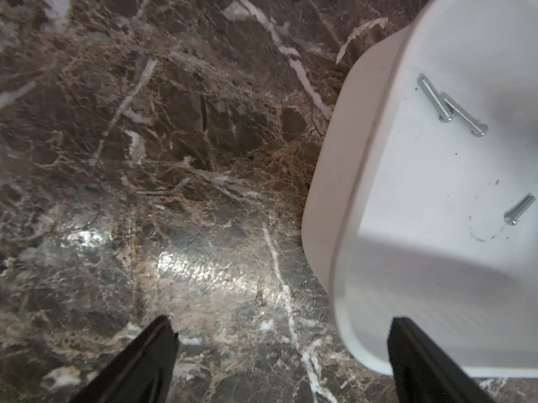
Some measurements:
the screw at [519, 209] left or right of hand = right
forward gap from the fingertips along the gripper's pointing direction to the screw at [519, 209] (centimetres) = 12.7
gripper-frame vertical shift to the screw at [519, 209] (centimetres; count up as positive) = -3.5
